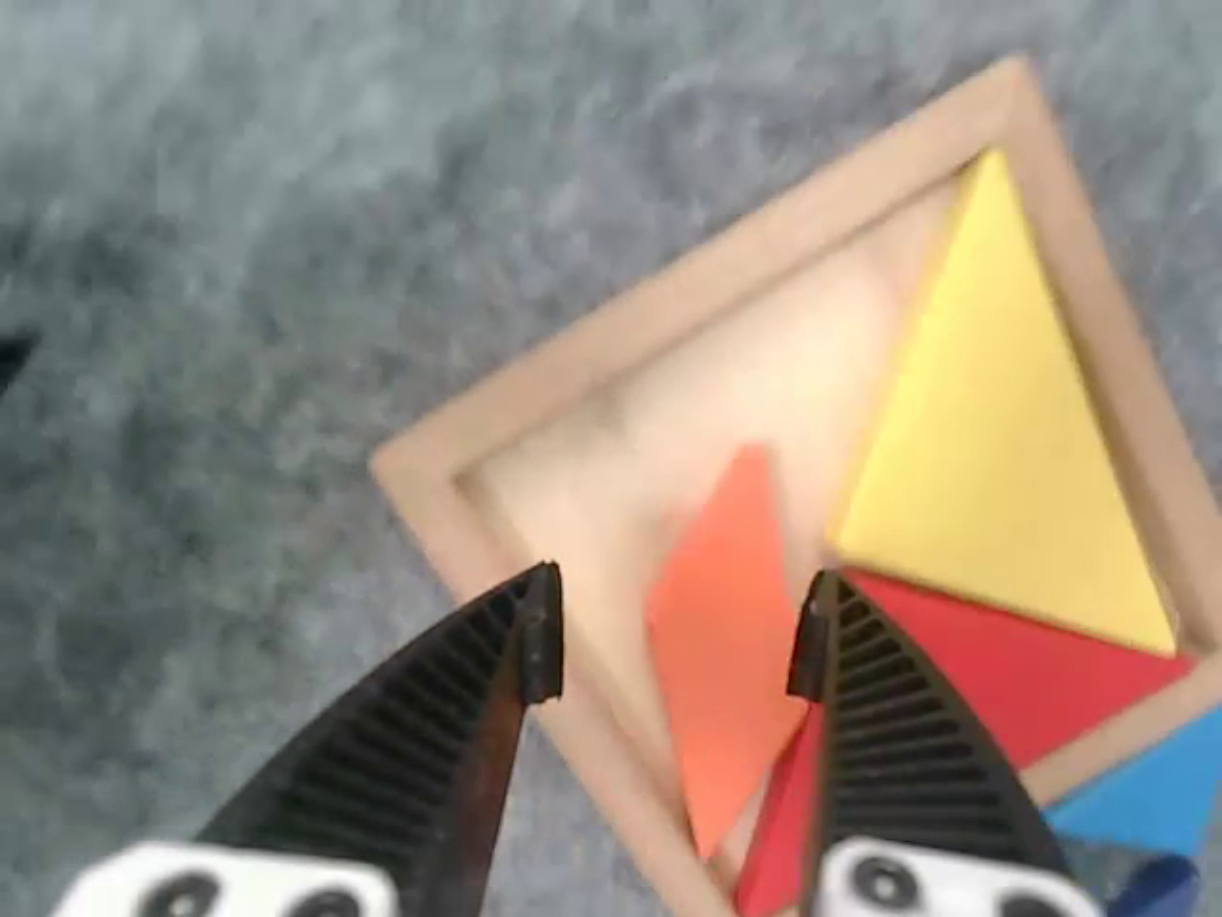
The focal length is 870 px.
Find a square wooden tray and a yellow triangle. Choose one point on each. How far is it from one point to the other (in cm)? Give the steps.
Square wooden tray: pixel (632, 335), depth ≈ 14.4 cm
Yellow triangle: pixel (1005, 421), depth ≈ 15.1 cm
Gap across the image ≈ 6.6 cm
Depth gap = 15.1 - 14.4 = 0.7 cm
Total distance = √(gap across the image² + depth gap²) = √(6.6² + 0.7²) = 6.6 cm
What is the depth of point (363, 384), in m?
0.150
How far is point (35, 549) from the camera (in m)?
0.151
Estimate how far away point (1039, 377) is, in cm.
15.0
